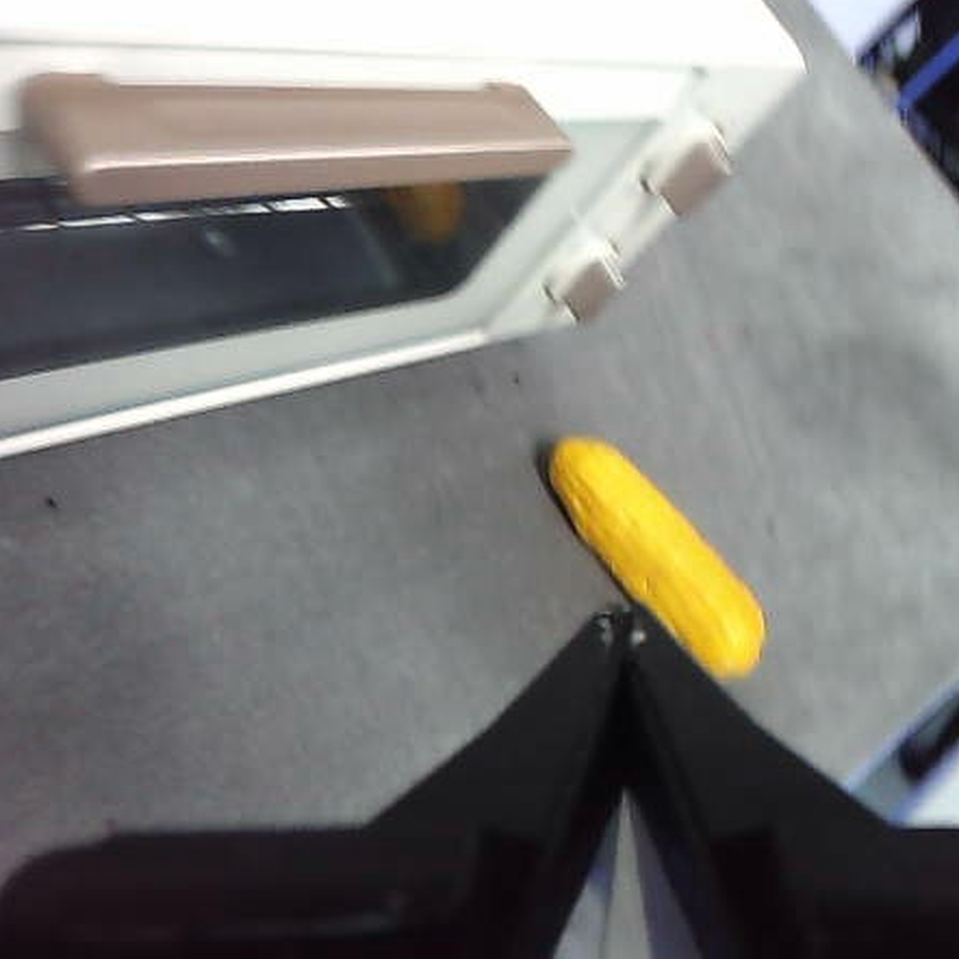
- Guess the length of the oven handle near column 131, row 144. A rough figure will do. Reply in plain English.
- Around 13cm, longest side.
